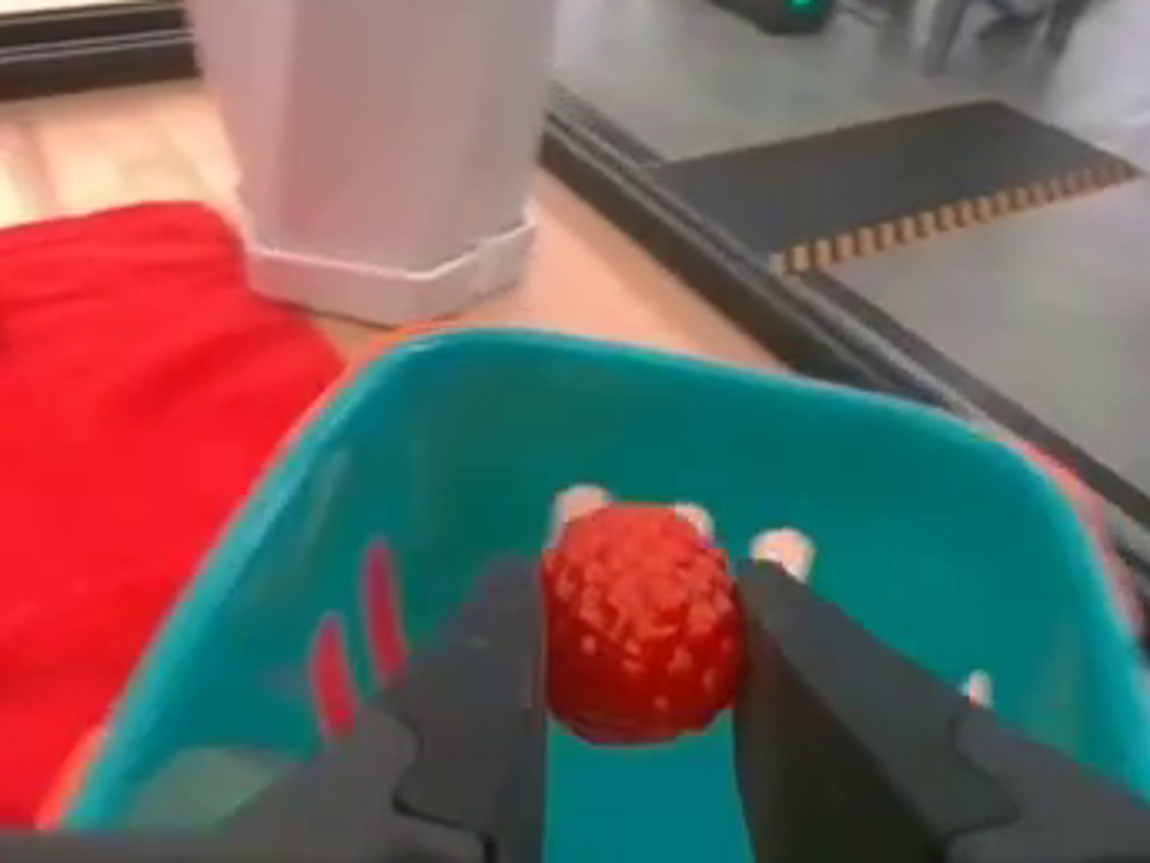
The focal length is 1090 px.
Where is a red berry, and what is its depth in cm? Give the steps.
Position in the image: (643, 623)
Opposite edges: (639, 505), (647, 739)
Span in pixels = √((647 - 639)² + (739 - 505)²) = 234 px
Physical span ≈ 2.3 cm
Depth = focal length · physical span / span in pixels = 1090 · 2.3 / 234 = 10.7 cm
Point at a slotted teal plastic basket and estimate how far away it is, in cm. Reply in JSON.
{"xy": [489, 419], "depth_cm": 27.5}
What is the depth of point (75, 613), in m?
0.302
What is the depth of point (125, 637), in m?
0.298
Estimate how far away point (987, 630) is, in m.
0.234
